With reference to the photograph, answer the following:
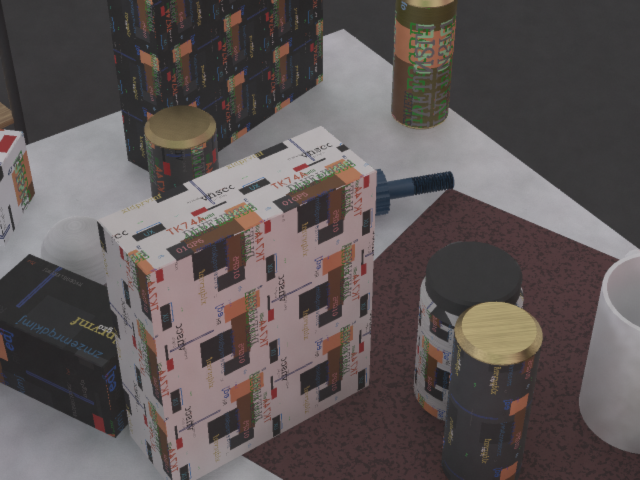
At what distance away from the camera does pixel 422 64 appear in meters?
1.075

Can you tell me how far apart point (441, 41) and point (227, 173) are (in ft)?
1.228

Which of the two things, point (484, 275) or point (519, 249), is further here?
point (519, 249)

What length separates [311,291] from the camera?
78.2 cm

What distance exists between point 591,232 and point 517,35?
193.7cm

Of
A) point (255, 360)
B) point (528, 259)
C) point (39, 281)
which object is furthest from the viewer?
point (528, 259)

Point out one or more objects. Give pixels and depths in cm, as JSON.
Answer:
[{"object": "bolt", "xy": [408, 188], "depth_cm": 101.9}, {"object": "box", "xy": [61, 343], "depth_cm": 82.0}]

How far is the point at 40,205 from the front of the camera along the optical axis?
1.044 metres

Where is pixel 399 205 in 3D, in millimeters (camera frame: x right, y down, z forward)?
(68, -29, 1043)

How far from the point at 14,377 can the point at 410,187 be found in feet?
1.168

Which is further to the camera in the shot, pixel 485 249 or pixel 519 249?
pixel 519 249

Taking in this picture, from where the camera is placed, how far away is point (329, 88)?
1177 mm

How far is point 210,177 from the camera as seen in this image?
75.0cm

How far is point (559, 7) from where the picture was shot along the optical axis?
297.5cm

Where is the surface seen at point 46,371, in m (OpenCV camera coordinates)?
(-0.188, 0.091, 0.845)

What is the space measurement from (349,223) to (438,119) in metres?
0.377

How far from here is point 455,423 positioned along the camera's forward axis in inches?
30.53

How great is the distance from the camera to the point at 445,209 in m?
1.034
